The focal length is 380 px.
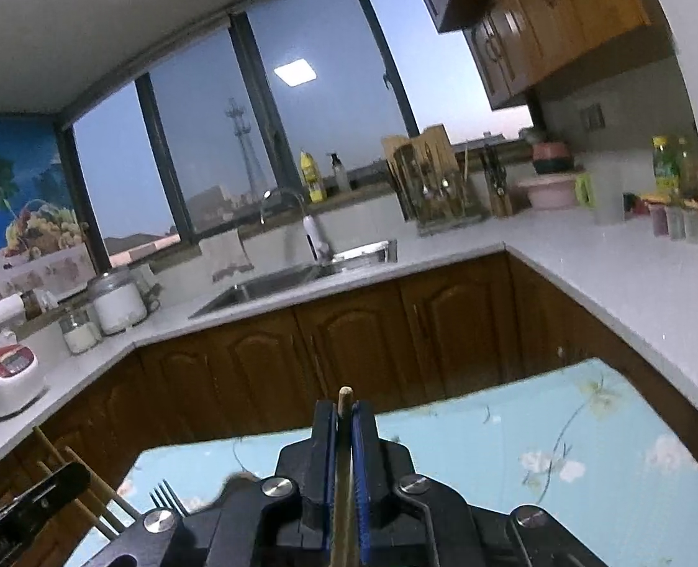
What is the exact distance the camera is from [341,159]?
1820 millimetres

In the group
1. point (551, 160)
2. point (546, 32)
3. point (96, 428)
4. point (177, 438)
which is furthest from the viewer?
point (177, 438)

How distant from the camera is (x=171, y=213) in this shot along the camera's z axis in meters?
1.981

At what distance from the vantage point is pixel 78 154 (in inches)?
76.57

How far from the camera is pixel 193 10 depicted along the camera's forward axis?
4.966ft

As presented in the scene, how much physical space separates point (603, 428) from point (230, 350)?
3.998 feet

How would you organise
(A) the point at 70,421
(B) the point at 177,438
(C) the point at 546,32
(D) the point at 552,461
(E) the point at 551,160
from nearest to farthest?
(D) the point at 552,461
(C) the point at 546,32
(A) the point at 70,421
(E) the point at 551,160
(B) the point at 177,438

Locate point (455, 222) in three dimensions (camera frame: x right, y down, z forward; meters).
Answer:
(0.428, -0.251, 1.491)

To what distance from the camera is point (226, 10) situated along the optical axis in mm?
1613

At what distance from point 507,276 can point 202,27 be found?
6.467 ft

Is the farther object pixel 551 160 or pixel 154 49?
pixel 154 49

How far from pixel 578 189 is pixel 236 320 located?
117.2 cm

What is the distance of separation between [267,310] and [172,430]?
0.744m

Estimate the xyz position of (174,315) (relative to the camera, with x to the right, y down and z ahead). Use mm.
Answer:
(-800, 136, 1623)

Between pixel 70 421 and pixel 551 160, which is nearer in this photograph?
pixel 70 421

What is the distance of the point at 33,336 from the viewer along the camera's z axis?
1.333 meters

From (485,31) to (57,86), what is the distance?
88.95 inches

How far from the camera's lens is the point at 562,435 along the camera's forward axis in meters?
0.366

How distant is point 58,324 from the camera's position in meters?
1.506

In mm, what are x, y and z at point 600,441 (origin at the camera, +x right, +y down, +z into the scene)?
(282, 168, 332)

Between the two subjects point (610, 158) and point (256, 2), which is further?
point (256, 2)

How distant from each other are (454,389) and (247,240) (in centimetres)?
115.8

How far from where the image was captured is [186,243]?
6.402ft
